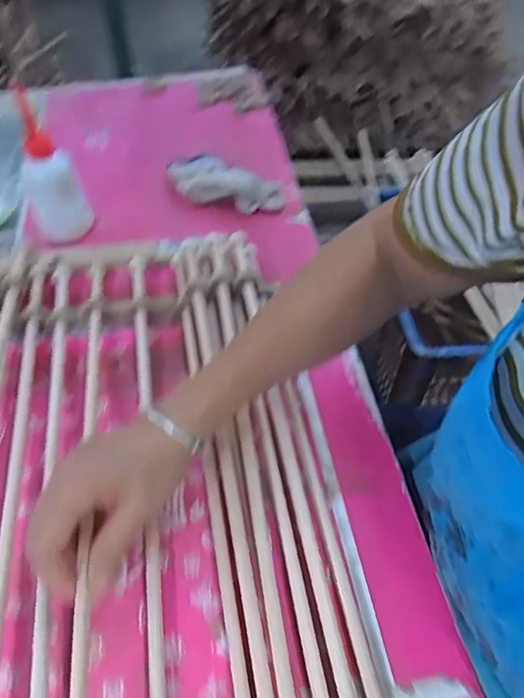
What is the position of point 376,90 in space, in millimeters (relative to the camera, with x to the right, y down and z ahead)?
(345, -779, 1601)

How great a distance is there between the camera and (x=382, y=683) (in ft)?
1.139

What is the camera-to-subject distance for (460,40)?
4.924 ft

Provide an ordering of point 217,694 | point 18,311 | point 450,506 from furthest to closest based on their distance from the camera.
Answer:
point 18,311 → point 217,694 → point 450,506

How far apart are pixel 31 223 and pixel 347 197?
111.8cm

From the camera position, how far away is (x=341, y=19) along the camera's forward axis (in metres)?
1.392

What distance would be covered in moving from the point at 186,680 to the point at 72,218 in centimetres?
54.4

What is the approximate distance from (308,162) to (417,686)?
1487 millimetres

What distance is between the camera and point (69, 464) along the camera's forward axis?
0.360 metres

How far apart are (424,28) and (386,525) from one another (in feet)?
5.106

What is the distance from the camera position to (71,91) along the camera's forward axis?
842 mm

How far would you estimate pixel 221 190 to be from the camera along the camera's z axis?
26.08 inches

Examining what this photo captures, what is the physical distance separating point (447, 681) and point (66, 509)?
27.0 centimetres

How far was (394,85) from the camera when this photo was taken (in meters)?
1.612

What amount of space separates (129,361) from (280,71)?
4.388ft

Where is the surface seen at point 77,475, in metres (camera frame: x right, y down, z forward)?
(-0.122, 0.084, 0.348)

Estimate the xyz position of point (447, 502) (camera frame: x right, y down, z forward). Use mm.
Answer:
(110, 91, 316)

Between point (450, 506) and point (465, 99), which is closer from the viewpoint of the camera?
point (450, 506)

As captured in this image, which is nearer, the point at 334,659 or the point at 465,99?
the point at 334,659

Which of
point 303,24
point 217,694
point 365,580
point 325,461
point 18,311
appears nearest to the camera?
point 217,694

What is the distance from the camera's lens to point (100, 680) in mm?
351

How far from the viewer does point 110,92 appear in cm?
79.9

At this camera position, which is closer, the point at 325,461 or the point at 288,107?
the point at 325,461
